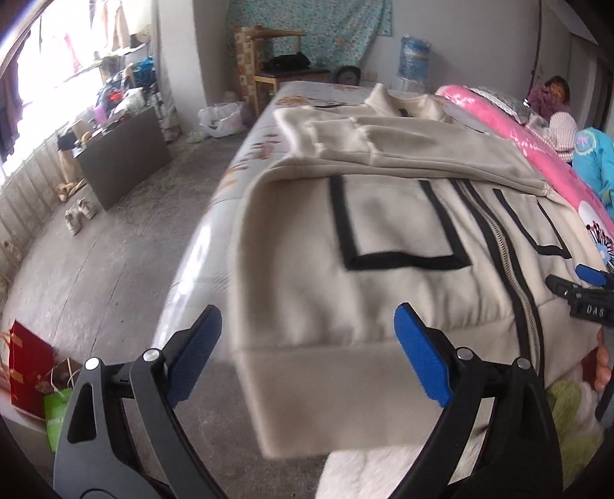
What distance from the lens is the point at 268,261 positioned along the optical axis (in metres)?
0.173

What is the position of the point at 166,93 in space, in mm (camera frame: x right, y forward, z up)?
(-1114, 1313, 1184)

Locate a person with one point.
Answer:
[557,88]

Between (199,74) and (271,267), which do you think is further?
(199,74)

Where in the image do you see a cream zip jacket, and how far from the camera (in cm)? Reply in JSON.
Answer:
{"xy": [384, 238], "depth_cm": 18.7}

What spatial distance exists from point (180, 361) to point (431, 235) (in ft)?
0.673

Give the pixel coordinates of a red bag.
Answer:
[27,369]

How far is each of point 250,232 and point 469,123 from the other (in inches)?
24.30

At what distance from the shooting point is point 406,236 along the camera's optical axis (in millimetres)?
191

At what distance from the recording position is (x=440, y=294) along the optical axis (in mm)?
151

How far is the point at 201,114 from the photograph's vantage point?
1303mm

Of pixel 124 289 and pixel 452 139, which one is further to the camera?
pixel 124 289

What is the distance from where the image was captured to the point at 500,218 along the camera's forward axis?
8.21 inches

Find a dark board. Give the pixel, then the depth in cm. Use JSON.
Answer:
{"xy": [123, 154], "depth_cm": 93.2}

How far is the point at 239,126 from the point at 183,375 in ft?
5.461

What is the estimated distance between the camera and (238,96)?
63.24 inches

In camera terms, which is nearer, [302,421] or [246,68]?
[302,421]

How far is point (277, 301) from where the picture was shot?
0.504 ft

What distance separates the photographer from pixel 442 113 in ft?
1.265

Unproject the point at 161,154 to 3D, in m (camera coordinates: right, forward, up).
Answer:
(-0.907, 1.172, 0.556)

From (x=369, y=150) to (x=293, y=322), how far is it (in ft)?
0.697
